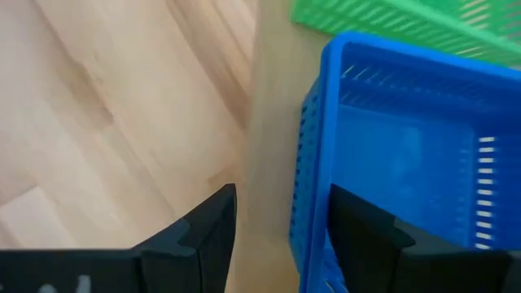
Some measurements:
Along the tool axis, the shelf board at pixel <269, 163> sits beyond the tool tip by 0.052 metres.
